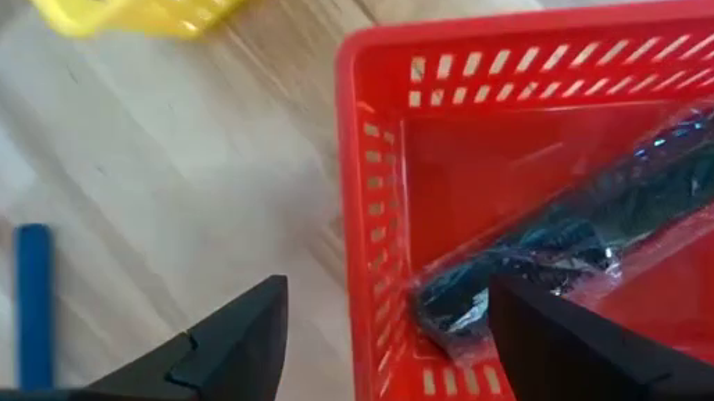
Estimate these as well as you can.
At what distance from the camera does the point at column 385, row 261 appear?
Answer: 131 millimeters
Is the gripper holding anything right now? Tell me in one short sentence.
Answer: Nothing can be seen held between the gripper's open fingers.
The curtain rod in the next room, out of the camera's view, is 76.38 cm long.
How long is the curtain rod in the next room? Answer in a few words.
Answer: 76.38 cm
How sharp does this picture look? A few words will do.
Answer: Somewhat blurry and soft
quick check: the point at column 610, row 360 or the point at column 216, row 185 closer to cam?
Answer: the point at column 610, row 360
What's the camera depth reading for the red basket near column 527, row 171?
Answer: 158 millimeters
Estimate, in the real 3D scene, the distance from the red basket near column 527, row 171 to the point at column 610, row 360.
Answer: 102 millimeters
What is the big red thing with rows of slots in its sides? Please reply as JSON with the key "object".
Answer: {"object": "plastic basket"}
